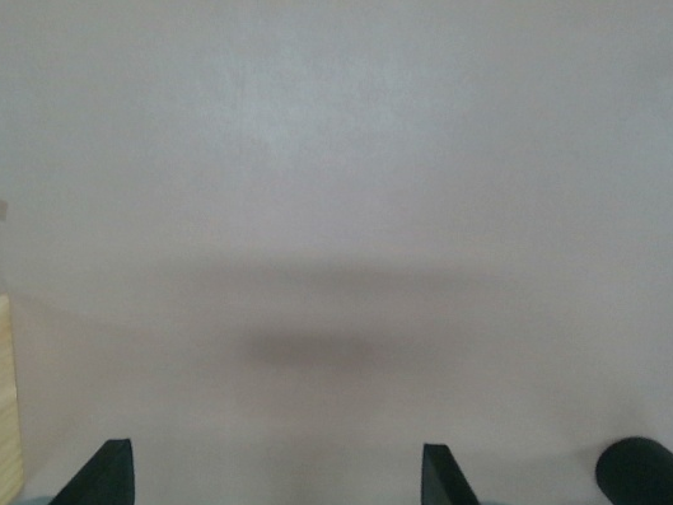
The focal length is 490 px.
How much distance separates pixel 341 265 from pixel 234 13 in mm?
292

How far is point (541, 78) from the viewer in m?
0.54

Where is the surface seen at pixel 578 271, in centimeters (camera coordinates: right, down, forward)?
(28.0, 2.3, 58.0)

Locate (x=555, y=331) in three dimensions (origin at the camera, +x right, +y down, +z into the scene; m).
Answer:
(0.260, 0.094, 0.591)

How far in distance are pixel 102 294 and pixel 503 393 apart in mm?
495

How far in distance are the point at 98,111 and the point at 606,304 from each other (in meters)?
0.62

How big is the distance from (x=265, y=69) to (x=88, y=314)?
0.35 metres

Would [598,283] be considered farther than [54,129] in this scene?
Yes

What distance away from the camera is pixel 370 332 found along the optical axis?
58.2 centimetres

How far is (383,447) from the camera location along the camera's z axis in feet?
2.00

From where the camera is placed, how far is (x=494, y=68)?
21.20 inches

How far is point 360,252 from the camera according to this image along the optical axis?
566mm

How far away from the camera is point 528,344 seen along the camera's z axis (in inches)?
23.33

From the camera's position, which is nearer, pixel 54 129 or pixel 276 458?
pixel 54 129

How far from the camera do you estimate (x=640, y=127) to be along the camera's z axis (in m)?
0.56

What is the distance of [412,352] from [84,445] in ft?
1.40

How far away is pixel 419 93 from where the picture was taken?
540mm

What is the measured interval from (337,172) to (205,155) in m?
0.15

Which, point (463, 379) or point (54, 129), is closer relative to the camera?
point (54, 129)

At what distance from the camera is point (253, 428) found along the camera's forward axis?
0.60 meters

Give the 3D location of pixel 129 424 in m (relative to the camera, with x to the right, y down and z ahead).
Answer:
(-0.258, 0.214, 0.591)
